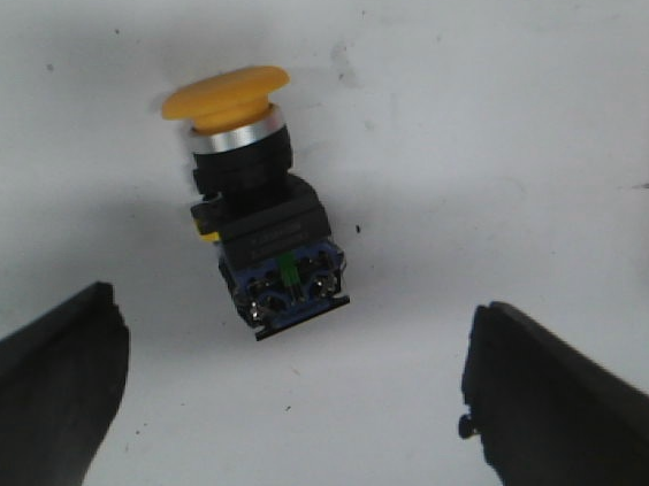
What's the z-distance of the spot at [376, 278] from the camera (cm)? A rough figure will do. 21 cm or so.
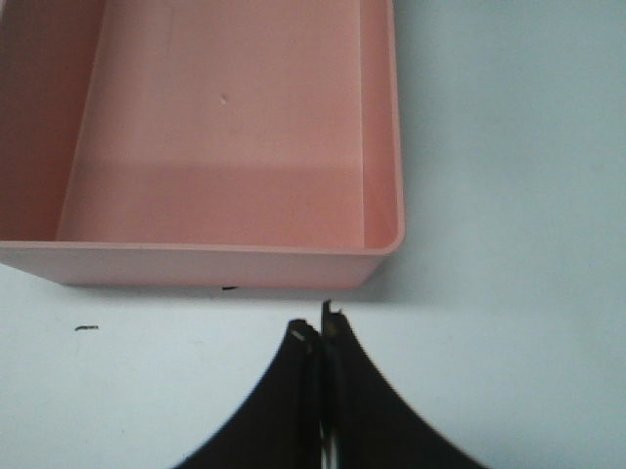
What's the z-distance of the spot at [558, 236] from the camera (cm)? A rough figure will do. 35 cm or so.
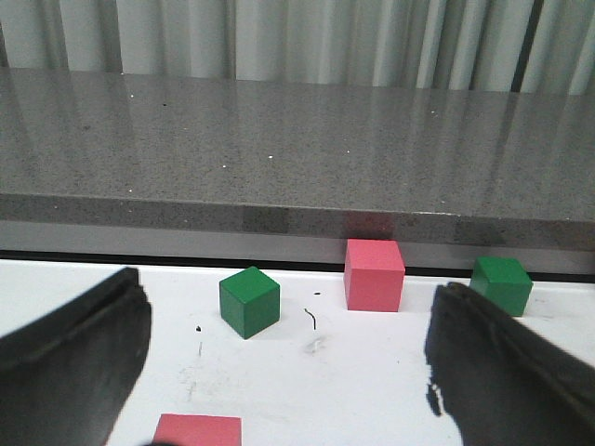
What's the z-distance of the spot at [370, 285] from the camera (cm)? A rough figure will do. 51 cm or so.
